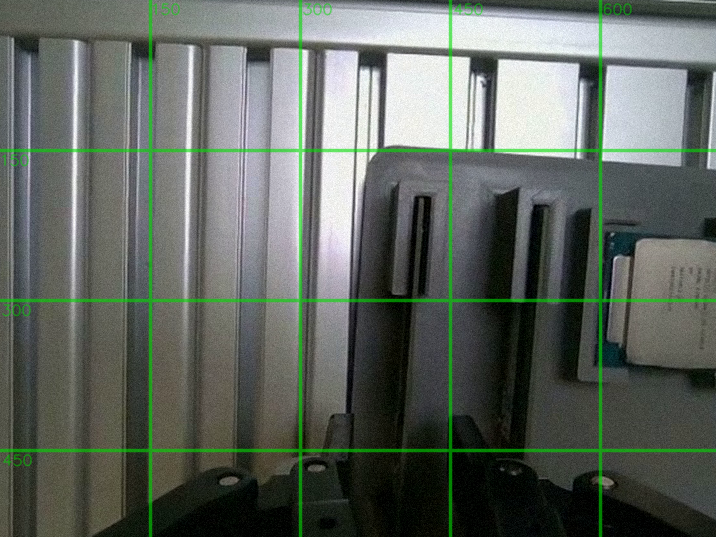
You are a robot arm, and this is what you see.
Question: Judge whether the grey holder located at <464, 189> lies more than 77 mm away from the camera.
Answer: yes

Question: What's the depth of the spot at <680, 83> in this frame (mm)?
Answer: The camera is 184 mm from the spot at <680, 83>.

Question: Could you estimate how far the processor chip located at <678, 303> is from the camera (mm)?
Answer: Around 163 mm.

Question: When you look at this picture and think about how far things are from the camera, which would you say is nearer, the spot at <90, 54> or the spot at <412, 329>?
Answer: The spot at <412, 329> is in front.

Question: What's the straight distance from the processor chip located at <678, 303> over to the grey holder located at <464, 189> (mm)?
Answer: Somewhere around 79 mm.

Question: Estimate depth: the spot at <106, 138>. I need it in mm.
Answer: About 180 mm.

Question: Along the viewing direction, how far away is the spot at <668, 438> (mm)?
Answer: Roughly 177 mm.

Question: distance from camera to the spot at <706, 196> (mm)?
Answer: Around 177 mm.

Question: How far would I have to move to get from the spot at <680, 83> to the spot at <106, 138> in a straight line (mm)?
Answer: 208 mm or so.

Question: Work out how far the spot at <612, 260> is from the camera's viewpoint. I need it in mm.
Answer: It's roughly 165 mm from the lens.

